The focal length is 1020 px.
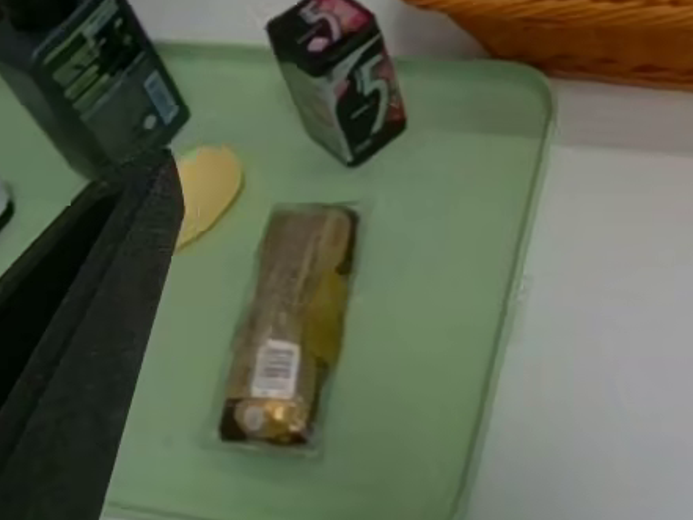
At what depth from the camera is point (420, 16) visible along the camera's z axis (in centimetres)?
57.6

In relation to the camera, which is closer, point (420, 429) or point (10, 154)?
point (420, 429)

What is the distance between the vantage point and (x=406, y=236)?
0.49 meters

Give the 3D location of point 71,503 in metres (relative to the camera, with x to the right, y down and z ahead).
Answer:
(-0.023, 0.021, 0.092)

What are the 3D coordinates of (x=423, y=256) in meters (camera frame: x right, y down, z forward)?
(0.038, -0.002, 0.481)

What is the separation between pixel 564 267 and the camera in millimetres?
460

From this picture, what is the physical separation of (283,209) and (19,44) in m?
0.14

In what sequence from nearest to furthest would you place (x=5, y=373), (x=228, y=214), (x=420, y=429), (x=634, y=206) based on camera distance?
1. (x=5, y=373)
2. (x=420, y=429)
3. (x=634, y=206)
4. (x=228, y=214)

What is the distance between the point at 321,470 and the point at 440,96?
20.7cm

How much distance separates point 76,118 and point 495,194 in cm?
20.3

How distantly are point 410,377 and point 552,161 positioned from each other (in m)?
0.13

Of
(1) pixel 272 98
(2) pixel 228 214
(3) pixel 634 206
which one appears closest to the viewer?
(3) pixel 634 206

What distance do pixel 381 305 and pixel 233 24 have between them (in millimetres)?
224

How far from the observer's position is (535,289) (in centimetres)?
45.8

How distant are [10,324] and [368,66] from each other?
0.40m

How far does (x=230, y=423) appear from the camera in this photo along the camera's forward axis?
0.44 meters

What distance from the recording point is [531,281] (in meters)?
0.46

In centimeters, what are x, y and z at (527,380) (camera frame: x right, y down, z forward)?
(7.9, 5.2, 43.5)

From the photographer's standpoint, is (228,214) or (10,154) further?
(10,154)

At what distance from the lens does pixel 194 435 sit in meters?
0.46

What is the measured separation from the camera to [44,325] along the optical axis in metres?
0.10

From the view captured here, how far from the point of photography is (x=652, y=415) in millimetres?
412

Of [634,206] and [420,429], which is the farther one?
[634,206]
